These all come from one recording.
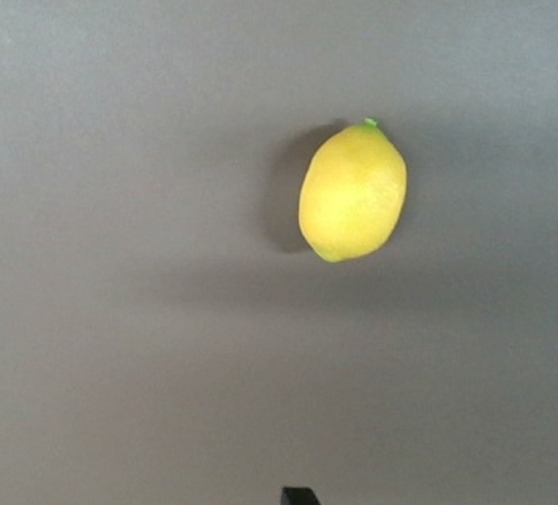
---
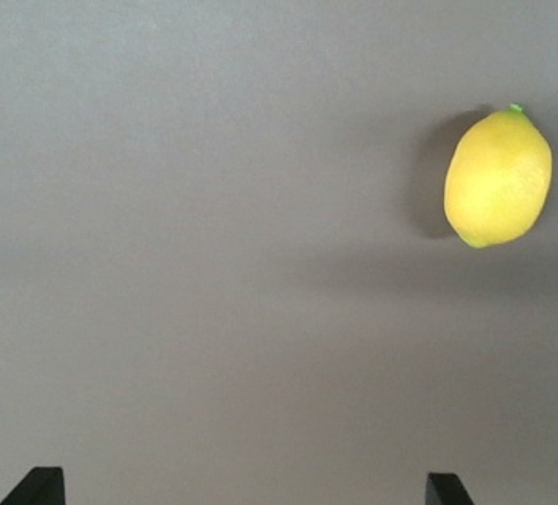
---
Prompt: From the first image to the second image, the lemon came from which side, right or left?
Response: left

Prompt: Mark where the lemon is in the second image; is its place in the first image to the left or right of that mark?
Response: left

